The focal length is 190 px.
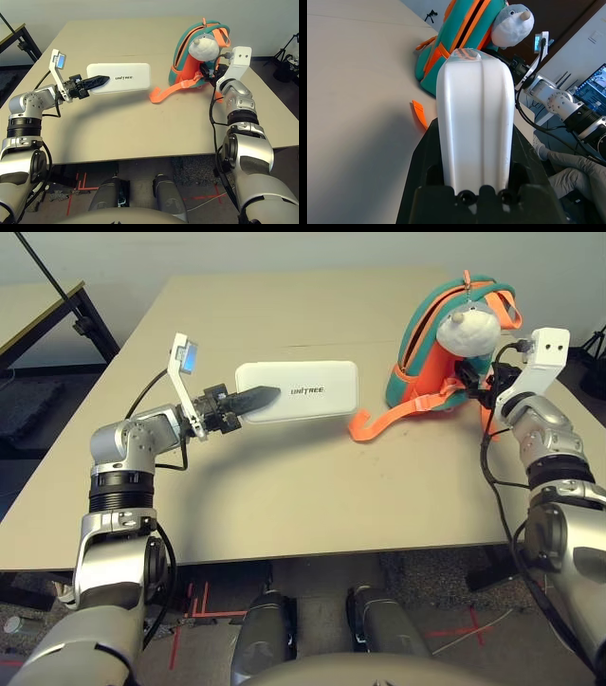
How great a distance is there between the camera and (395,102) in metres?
0.332

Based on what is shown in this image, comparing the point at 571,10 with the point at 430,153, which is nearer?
the point at 430,153

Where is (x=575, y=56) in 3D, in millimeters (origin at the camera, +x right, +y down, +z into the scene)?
(1478, -702, 2292)

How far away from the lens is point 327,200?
18.0cm

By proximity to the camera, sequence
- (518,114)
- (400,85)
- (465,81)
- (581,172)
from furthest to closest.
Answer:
(581,172) → (518,114) → (400,85) → (465,81)

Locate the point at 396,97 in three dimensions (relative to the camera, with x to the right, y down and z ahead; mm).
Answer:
(-113, -29, 344)

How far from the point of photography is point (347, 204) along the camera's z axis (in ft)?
0.614

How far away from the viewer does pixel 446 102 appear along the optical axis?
2.65 inches

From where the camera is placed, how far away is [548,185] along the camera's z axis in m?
0.062

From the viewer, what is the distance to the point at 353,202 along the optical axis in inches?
7.54

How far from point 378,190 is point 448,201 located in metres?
0.191

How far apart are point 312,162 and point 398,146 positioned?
0.104 m

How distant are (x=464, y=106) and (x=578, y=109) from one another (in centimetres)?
43.2

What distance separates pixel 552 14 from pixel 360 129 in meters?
2.415

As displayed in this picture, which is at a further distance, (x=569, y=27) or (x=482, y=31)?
(x=569, y=27)

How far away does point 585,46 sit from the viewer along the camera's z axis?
222.1cm

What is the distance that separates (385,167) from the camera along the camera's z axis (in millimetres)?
238

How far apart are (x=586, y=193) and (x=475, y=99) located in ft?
5.531

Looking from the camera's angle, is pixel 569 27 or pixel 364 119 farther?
pixel 569 27

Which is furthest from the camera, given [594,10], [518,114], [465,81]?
[594,10]

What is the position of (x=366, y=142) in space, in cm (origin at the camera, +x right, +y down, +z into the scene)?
(-12.2, 4.0, 24.6)

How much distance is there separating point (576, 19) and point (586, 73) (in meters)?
0.717

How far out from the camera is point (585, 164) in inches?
52.95
